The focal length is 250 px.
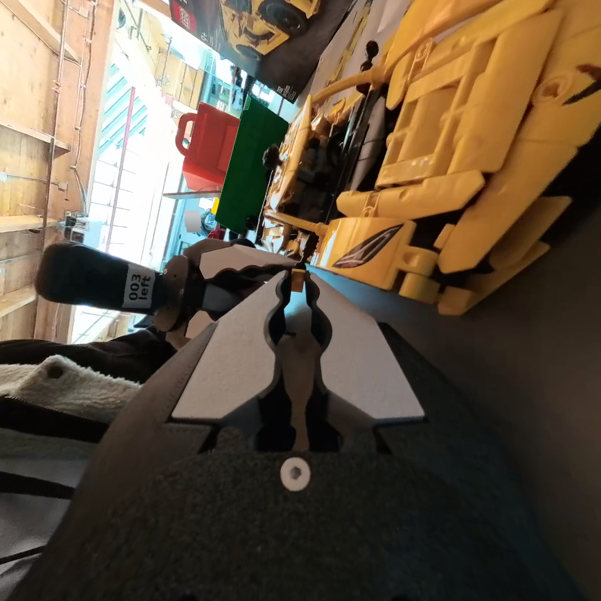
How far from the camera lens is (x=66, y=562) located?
0.138 feet

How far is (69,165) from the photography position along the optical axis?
13.929ft

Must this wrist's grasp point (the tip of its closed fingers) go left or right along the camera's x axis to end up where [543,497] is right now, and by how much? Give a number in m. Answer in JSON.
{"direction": "right", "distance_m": 0.068}

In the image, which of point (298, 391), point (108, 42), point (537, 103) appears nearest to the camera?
point (537, 103)

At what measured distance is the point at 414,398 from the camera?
2.69 inches

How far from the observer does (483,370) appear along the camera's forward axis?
0.299 feet

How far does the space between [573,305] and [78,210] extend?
244.63 inches

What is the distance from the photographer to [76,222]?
412.2cm

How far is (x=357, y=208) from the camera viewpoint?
113 mm

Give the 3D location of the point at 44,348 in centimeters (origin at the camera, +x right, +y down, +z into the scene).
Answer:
(-35.9, 6.8, 35.4)

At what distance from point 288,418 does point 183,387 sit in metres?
0.17

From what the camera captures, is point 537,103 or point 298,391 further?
point 298,391

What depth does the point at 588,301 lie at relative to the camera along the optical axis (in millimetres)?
71

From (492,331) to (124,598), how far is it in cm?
11.4

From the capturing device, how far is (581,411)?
0.221 ft

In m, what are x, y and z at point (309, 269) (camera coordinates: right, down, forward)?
(0.009, -0.033, 0.262)

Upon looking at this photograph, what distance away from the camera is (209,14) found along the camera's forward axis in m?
0.43

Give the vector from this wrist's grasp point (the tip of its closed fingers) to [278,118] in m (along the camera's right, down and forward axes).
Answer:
(-0.048, -0.395, 0.416)

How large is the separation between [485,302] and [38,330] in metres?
6.54

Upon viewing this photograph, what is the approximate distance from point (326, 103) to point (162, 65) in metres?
6.71

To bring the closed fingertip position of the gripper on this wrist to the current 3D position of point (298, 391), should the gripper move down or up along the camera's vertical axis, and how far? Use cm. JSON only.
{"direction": "down", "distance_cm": 9.4}

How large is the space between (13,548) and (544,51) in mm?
439

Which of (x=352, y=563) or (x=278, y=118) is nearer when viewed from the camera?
(x=352, y=563)

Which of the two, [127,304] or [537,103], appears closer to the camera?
[537,103]

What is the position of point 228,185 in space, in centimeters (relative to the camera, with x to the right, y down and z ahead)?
(-17.1, -27.2, 59.8)

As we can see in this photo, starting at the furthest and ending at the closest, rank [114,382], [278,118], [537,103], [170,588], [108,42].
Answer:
1. [108,42]
2. [278,118]
3. [114,382]
4. [537,103]
5. [170,588]

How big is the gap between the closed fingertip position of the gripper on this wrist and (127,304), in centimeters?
16.7
